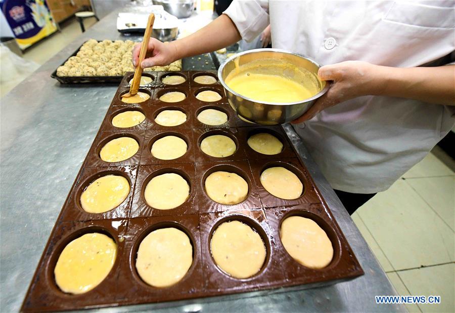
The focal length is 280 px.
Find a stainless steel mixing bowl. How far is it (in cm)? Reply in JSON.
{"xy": [265, 107], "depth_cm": 51.1}
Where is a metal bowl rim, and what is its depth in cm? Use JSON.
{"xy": [267, 103], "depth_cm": 50.1}
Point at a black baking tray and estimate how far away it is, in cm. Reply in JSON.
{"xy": [185, 65], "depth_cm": 107.8}
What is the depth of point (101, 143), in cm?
64.9
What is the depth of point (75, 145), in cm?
71.9
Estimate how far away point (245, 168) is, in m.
0.614
